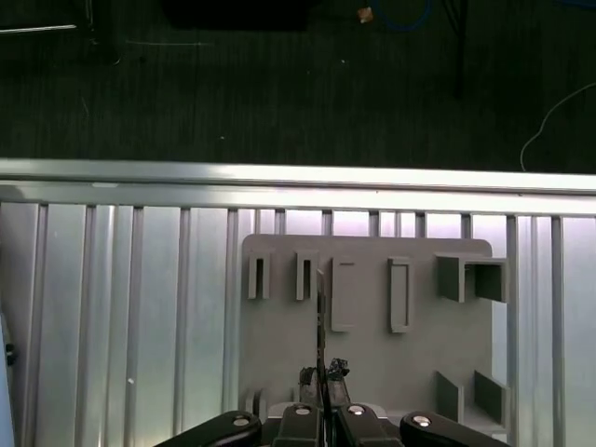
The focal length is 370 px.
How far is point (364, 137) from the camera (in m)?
1.127
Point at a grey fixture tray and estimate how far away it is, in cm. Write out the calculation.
Position in the image: (408, 321)
Edges: (241, 330), (491, 336)
Size in the image = √((491 − 241)² + (336 − 330)²) = 250 px
Real size ≈ 20.5 cm
Distance = focal length × real size ÷ size in the image = 370 × 20.5 ÷ 250 = 30.3 cm
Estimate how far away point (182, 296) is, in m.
0.304
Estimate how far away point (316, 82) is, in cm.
113.2
